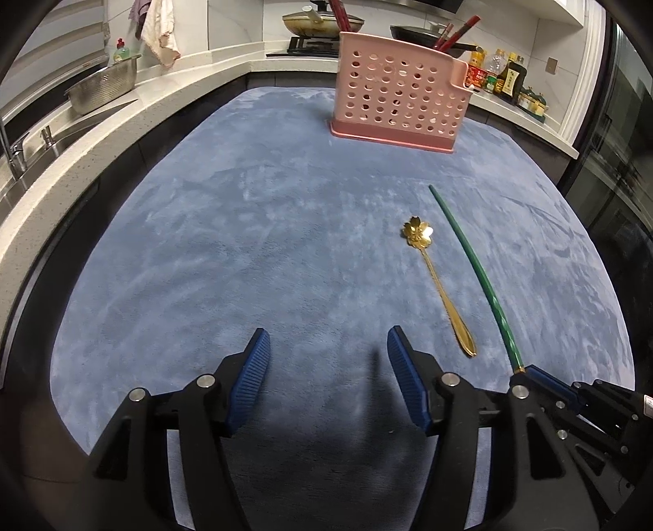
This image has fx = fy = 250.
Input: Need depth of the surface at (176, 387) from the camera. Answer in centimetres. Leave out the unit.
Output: 11.7
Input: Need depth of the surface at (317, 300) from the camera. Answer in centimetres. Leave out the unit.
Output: 16.0
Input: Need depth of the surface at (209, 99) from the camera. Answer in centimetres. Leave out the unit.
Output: 42.2
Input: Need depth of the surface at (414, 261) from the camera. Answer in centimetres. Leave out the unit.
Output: 18.6
